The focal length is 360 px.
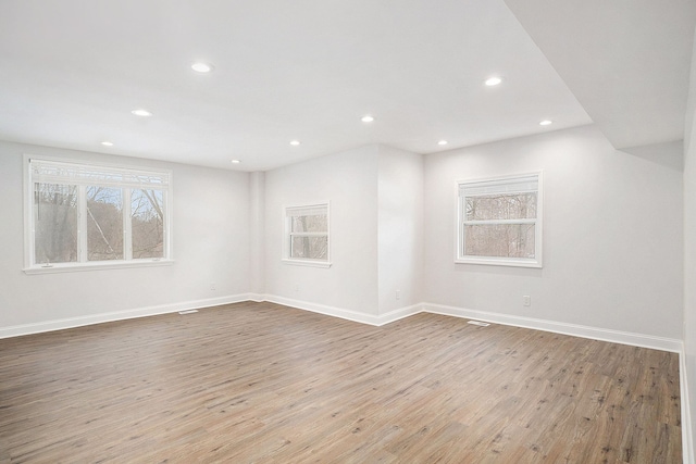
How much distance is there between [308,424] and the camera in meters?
2.51

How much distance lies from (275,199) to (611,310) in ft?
18.0

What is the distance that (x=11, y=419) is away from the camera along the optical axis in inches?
104

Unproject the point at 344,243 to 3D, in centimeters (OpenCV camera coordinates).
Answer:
(-6, 19, 571)

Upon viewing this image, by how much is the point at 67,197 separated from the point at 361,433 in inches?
218

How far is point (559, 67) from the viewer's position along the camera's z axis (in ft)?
7.09

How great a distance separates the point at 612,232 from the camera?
14.0ft

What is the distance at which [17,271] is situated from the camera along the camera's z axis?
16.2 ft

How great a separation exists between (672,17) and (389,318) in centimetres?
441

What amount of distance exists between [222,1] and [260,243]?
18.5 ft

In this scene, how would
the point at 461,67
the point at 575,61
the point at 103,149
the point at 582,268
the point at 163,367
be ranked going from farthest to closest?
the point at 103,149
the point at 582,268
the point at 163,367
the point at 461,67
the point at 575,61

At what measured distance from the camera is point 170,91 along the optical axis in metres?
3.25

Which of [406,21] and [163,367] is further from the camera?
[163,367]

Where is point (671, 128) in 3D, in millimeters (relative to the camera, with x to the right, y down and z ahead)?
(3100, -990, 3484)

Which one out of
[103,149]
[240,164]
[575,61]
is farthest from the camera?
[240,164]

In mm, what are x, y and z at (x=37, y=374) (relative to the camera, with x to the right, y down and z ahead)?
(-2989, 1371, 3500)

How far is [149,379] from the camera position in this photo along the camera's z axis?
11.0 feet

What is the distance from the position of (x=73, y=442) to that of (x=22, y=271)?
385cm

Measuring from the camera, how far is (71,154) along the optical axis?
5.38 meters

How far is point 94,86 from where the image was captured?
3115mm

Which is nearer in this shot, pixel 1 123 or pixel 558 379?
pixel 558 379

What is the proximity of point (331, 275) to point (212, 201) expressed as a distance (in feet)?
9.11

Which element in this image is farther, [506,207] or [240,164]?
[240,164]
